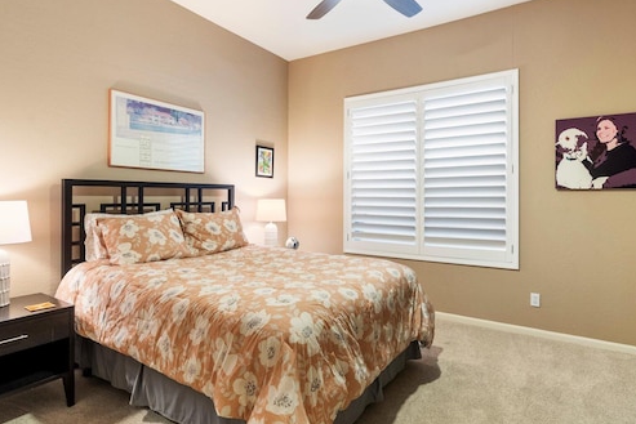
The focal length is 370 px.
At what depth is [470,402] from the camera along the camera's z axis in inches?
90.5

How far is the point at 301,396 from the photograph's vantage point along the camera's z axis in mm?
1509

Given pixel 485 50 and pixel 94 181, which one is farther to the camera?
pixel 485 50

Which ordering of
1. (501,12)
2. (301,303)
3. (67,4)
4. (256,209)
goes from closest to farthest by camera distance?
1. (301,303)
2. (67,4)
3. (501,12)
4. (256,209)

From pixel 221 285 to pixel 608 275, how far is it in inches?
124

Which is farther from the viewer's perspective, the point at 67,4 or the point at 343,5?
the point at 343,5

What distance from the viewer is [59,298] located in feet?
8.70

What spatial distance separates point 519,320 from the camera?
349 cm

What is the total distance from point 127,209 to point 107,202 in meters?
0.15

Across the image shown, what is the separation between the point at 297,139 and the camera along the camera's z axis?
16.2 ft

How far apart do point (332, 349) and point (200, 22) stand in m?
3.56

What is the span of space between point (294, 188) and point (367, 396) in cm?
323

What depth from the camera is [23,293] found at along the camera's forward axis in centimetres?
265

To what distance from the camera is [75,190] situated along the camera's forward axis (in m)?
2.91

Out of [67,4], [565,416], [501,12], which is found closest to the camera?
[565,416]

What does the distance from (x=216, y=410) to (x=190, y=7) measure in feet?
11.8

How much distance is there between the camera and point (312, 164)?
481 cm

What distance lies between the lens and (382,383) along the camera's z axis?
2.34 m

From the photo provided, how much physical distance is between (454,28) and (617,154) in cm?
190

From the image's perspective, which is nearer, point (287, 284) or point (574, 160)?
point (287, 284)

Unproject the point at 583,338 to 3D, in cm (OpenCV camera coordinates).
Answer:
(232, 110, 320)

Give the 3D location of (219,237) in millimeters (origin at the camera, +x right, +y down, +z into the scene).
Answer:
(-870, 228, 3320)

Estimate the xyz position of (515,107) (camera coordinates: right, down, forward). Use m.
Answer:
(1.85, -0.98, 3.43)
